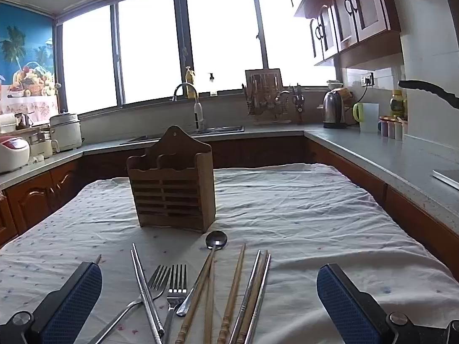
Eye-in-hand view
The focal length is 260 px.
[request] After mirroring the image left-to-right, is the rice cooker at <5, 153> on the left or right side?
[reply] right
[request] Working up from the photo's lower edge, would the kettle at <334, 108> be met later than the spoon at <217, 238>?
[reply] yes
[request] If the arm picks up the rice cooker at <5, 153> and sets it down on the kettle at <334, 108>, is its sideways motion in the image leftward?
[reply] no
